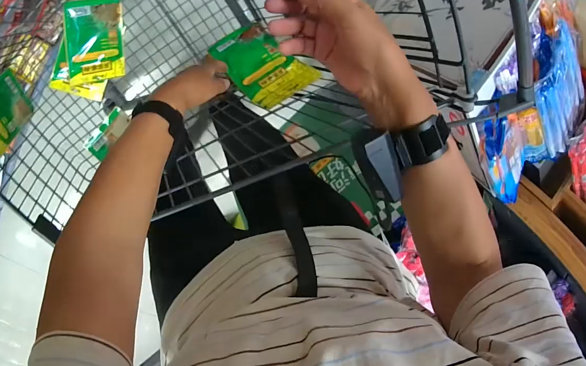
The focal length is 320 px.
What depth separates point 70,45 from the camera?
0.463 m

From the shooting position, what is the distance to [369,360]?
0.169 metres

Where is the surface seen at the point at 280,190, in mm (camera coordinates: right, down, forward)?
(-17, 10, 445)

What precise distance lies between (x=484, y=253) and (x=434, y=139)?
12.7 centimetres

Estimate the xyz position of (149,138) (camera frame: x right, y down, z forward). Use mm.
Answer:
(-151, -47, 311)

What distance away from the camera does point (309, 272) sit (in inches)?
13.05

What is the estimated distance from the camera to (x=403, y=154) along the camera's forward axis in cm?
28.6

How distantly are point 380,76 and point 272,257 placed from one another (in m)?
0.220

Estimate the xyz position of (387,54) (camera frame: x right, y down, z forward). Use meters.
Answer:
(0.087, -0.110, 0.254)

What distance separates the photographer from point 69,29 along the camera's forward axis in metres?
0.446

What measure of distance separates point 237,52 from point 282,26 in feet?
1.255

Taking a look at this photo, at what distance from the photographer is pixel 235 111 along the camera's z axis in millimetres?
606

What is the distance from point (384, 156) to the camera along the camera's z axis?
27.3 cm

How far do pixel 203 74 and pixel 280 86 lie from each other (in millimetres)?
193

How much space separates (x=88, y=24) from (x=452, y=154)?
64.0 cm

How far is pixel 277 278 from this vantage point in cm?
32.6

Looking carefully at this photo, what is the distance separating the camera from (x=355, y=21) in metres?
0.249
